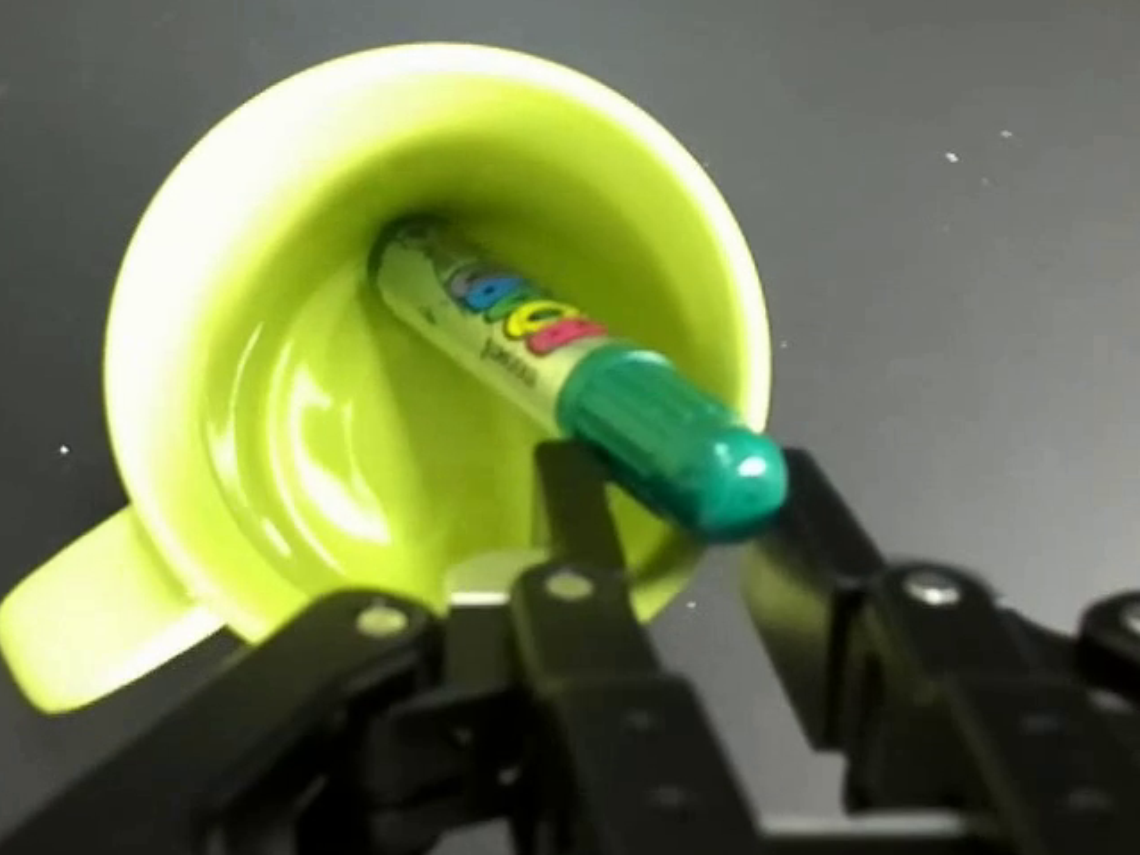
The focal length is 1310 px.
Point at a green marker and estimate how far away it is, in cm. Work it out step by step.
Position in the image: (591, 384)
Opposite edges: (541, 421), (609, 332)
Apparent size = sqrt((609 - 541)^2 + (421 - 332)^2) = 112 px
True size: about 1.5 cm
Depth = focal length * true size / apparent size = 1310 * 1.5 / 112 = 17.5 cm
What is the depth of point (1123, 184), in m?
0.28
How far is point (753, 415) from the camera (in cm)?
18.1
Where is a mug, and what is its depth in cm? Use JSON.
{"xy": [322, 456], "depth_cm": 24.0}
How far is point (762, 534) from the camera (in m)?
0.16
